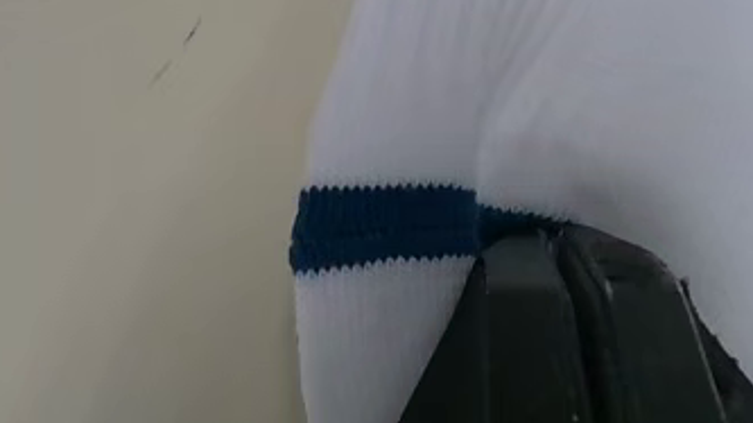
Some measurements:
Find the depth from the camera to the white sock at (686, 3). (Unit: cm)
Approximately 10.3 centimeters.
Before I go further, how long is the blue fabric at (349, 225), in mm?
Approximately 26 millimeters.
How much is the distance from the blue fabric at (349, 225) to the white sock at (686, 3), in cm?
Approximately 4.8 centimeters.
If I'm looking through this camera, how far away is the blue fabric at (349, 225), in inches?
Approximately 3.3 inches.
